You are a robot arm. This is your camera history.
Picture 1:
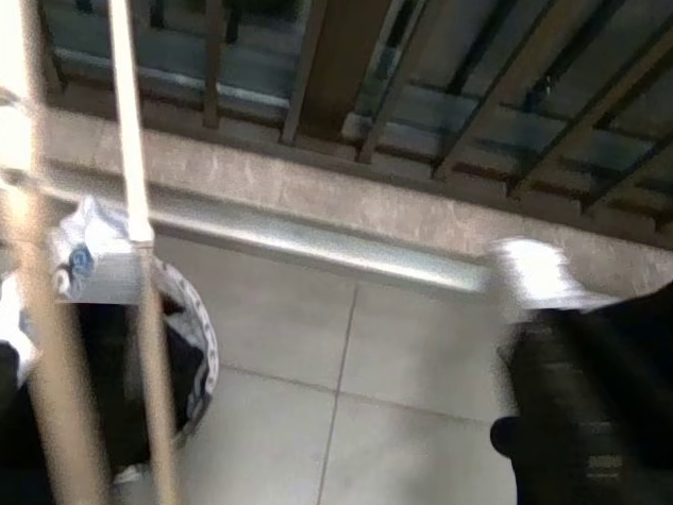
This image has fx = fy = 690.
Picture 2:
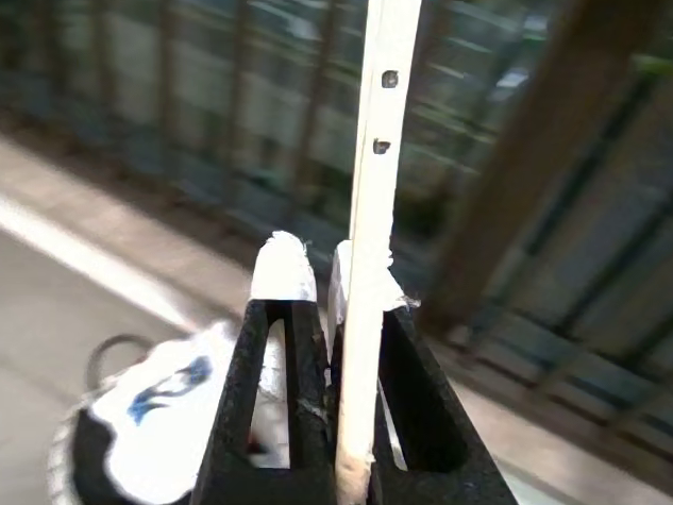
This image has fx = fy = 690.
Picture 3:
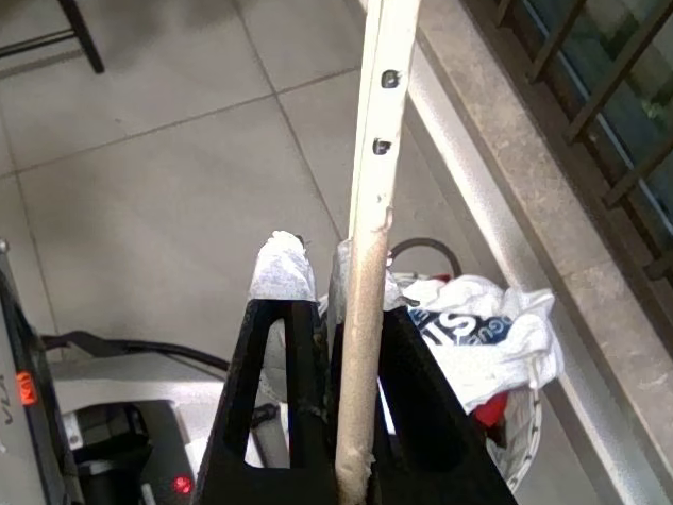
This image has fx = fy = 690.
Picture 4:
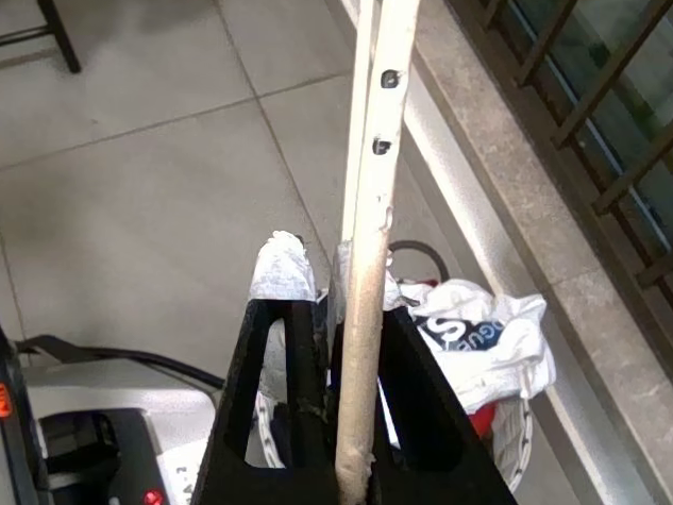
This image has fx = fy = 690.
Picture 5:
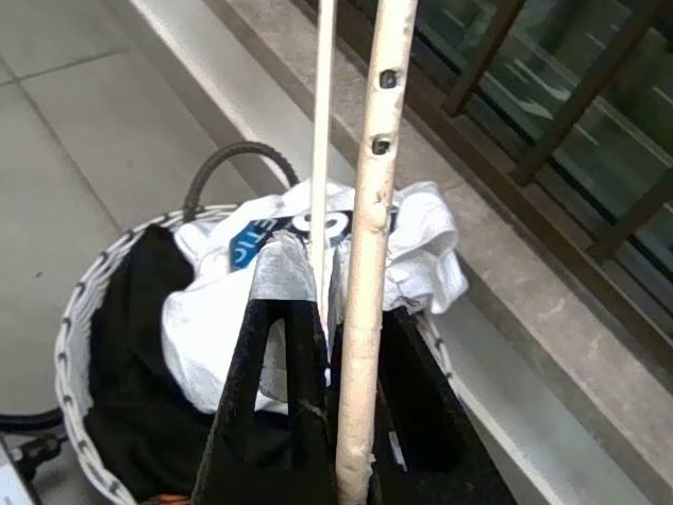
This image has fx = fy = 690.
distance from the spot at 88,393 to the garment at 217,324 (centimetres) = 18
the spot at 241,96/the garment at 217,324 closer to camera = garment at 217,324
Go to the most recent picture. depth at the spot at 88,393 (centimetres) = 64
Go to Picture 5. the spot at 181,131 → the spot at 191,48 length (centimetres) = 14
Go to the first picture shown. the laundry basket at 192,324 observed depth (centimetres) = 106
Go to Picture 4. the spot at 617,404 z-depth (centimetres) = 103
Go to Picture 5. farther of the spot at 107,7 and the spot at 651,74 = spot at 107,7
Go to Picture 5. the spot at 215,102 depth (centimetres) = 118
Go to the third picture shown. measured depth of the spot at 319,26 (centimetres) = 167
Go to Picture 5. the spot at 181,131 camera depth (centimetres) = 123
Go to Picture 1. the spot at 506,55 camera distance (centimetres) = 92
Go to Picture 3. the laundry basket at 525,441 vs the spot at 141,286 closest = laundry basket at 525,441
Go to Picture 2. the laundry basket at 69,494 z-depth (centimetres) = 103
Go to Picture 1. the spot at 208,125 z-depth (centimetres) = 112
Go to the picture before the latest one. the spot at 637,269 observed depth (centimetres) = 106
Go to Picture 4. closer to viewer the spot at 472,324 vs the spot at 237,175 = spot at 472,324
